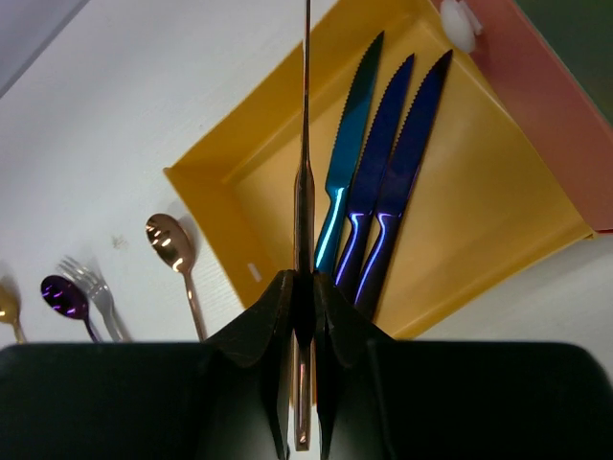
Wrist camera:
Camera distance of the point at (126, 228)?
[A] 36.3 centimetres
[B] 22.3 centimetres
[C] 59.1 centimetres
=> A
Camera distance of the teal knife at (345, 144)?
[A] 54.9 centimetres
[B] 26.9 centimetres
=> B
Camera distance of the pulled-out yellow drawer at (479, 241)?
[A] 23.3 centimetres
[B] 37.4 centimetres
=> A
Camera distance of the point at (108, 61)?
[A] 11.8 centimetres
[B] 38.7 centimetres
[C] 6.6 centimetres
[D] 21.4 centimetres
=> B
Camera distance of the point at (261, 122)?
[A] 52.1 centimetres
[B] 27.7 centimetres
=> B
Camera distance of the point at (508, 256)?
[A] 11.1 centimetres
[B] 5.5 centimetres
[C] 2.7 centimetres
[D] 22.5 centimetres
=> D
